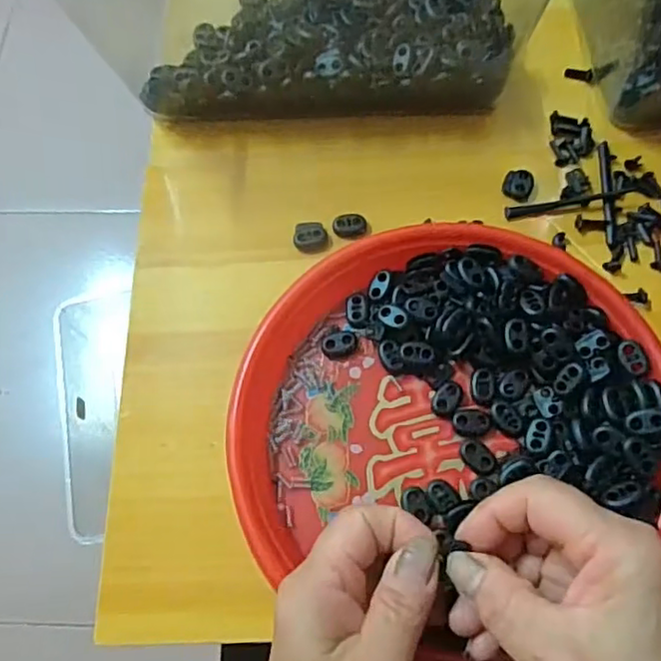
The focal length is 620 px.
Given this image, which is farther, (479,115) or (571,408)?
(479,115)

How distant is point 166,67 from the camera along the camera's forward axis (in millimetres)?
453

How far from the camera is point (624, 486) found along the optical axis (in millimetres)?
311

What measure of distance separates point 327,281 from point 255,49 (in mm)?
176

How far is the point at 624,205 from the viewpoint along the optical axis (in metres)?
0.390

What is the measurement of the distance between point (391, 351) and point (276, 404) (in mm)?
74

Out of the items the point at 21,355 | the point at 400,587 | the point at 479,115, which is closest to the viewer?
the point at 400,587

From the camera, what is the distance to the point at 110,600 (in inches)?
13.17

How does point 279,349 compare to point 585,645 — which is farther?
point 279,349

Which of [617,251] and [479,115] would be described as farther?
[479,115]

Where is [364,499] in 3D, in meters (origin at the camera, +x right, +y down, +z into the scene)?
(0.019, 0.093, 0.341)

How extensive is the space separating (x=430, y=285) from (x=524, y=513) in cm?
16.5

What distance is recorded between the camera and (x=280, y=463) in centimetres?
35.1

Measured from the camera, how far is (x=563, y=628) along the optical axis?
0.693 feet

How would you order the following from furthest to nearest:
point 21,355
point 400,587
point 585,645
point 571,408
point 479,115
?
point 21,355 → point 479,115 → point 571,408 → point 400,587 → point 585,645

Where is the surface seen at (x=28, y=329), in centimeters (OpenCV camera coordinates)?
(-51.5, -0.3, 107.3)

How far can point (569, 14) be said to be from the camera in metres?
0.447

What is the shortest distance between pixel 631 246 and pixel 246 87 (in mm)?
265

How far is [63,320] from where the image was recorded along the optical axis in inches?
32.55

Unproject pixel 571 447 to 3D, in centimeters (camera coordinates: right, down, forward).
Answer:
(12.8, 6.2, 32.7)

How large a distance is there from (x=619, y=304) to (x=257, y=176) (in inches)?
9.74

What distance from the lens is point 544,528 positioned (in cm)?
23.0

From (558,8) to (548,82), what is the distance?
0.225 feet
